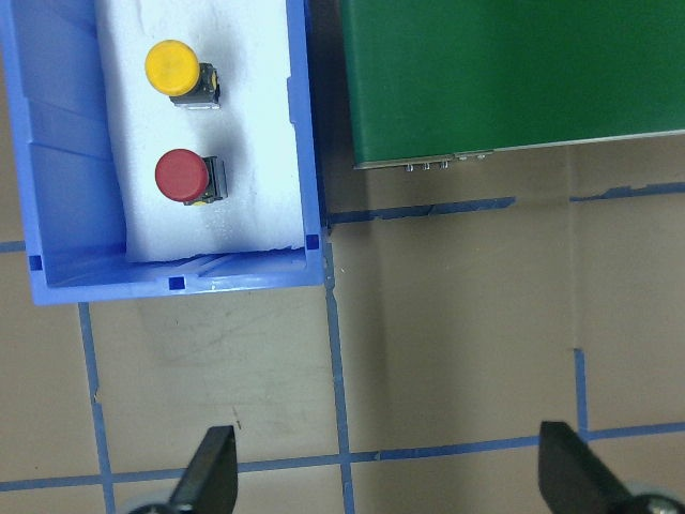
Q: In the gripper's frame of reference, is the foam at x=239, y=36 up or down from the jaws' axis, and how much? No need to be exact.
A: up 22 centimeters
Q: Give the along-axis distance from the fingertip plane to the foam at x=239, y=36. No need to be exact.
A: ~29 centimeters
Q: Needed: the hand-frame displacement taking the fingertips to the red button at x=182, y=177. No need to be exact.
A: left 13 centimeters, up 9 centimeters, forward 21 centimeters
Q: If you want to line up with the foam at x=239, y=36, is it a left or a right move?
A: left
